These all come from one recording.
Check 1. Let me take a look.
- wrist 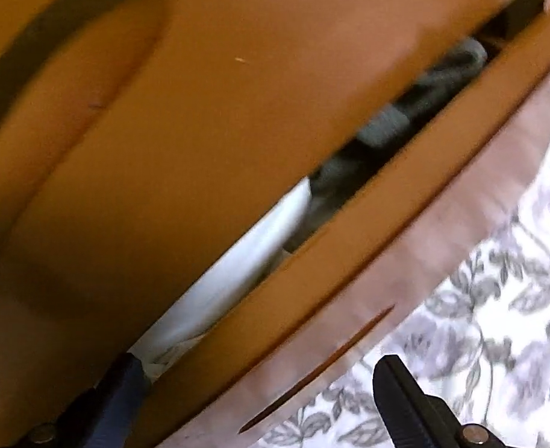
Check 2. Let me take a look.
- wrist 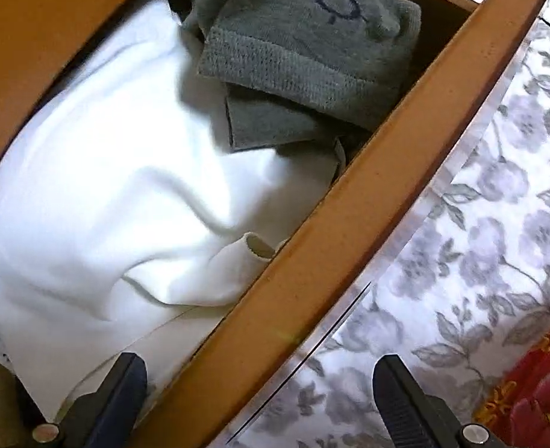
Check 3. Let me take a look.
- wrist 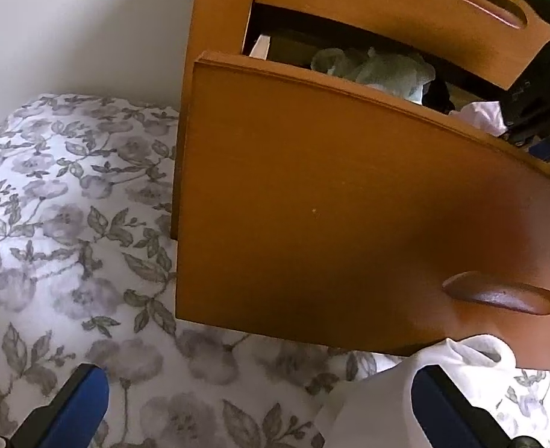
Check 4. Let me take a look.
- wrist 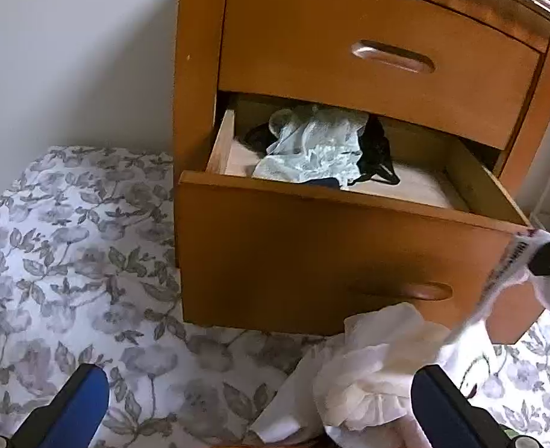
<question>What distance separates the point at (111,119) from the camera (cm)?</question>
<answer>About 79.0 cm.</answer>
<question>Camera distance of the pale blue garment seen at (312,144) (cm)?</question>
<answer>44.9 cm from the camera.</answer>
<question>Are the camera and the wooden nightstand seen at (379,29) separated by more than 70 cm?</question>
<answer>No</answer>
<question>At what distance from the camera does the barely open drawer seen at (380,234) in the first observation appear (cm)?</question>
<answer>Looks like 8.3 cm.</answer>
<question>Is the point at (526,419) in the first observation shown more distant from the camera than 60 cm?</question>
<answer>No</answer>
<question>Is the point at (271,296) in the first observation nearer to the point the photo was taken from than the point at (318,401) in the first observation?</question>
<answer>Yes</answer>
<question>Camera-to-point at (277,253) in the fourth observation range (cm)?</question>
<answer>The camera is 27.4 cm from the point at (277,253) in the fourth observation.</answer>
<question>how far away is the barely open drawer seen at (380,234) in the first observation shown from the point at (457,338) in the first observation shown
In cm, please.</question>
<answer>About 26.8 cm apart.</answer>
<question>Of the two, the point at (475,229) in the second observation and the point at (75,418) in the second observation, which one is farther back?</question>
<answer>The point at (475,229) in the second observation is more distant.</answer>
